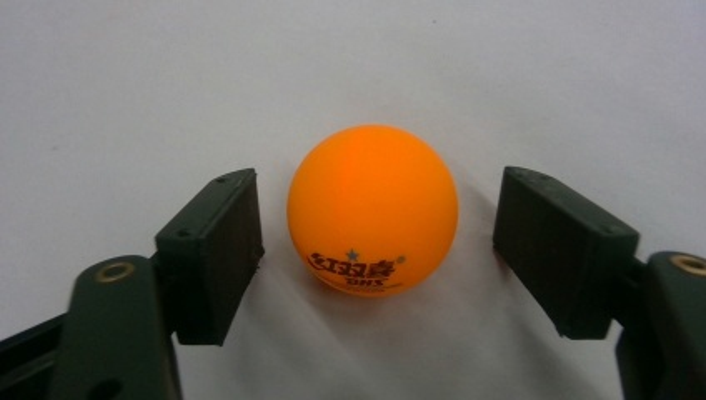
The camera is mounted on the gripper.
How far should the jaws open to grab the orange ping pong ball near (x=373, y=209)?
3.7 cm

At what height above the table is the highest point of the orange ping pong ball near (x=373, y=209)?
3.3 cm

